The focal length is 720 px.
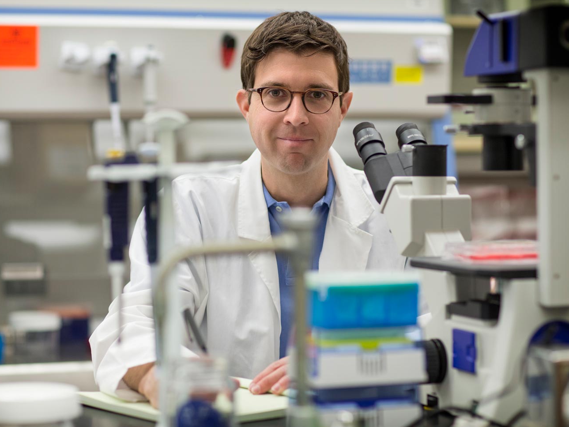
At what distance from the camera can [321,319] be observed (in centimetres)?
90

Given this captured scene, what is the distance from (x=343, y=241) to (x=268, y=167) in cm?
28

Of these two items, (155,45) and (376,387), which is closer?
(376,387)

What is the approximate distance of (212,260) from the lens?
177cm

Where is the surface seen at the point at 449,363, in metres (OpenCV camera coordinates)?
(0.26, 0.24, 1.14)

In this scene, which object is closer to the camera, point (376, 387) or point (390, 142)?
point (376, 387)

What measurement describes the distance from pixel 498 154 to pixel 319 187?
877mm

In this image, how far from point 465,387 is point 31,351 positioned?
1529 millimetres

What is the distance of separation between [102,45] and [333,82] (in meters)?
0.79

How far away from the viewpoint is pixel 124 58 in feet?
7.11

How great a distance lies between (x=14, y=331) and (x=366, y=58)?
141 centimetres

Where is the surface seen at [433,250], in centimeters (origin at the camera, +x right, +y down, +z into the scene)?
(25, 6, 120)

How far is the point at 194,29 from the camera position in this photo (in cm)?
221

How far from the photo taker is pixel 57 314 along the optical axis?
226 centimetres

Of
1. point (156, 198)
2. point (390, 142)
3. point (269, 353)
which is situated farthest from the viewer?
point (390, 142)

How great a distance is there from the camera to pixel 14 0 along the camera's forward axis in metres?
2.16

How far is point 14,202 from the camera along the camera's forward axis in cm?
235

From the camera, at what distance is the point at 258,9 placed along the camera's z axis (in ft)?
7.59

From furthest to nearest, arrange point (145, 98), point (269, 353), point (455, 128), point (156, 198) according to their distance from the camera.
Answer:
point (145, 98) > point (269, 353) > point (455, 128) > point (156, 198)

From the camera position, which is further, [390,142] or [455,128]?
[390,142]

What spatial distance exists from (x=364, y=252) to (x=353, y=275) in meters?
0.97

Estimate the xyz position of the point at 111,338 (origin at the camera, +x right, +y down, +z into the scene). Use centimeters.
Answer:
(-33, 24, 137)

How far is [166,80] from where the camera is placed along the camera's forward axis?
2201 millimetres
